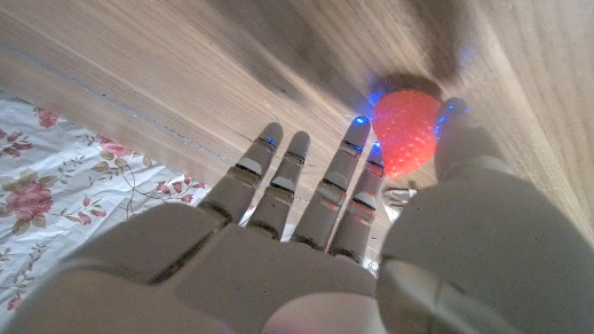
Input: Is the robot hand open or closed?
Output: It is partly open, with its fingers extended and its thumb on the other side of the object.
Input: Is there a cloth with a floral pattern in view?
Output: Yes, a pale cloth with a floral pattern is on the left.
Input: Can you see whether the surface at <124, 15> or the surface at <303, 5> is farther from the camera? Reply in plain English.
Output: The farther one is the surface at <124, 15>.
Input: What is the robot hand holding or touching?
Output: It is touching a red, strawberry-shaped object with its fingertips and thumb.
